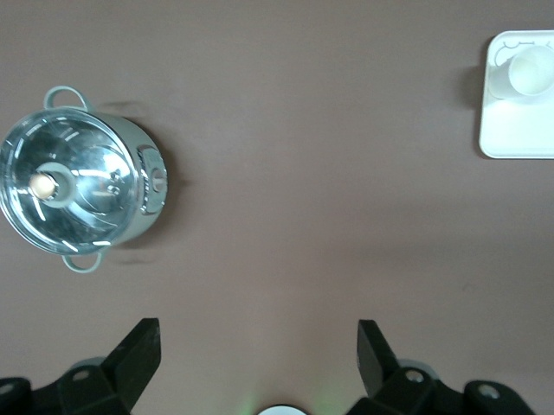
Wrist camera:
From the camera's point of view, which is nearer: the surface at [150, 326] or the surface at [508, 146]?
Answer: The surface at [150, 326].
Work out how far the surface at [395, 239] is from the camera's viewpoint. Use millimetres. A rough figure will do.
Answer: 662 millimetres.
Camera distance of the surface at [137, 314] in millimetres? A rough figure will do.
Answer: 716 millimetres.
Using depth, how far is the surface at [508, 146] from the surface at [443, 338] in millimetres? A rough figure will do.
Answer: 398 millimetres.
What is the depth value of the surface at [191, 82] in millimetres? A rough figure will do.
Answer: 641 millimetres.
What depth does the camera see the surface at [456, 172] at in millimetres? A rough figure will do.
Answer: 637 millimetres.
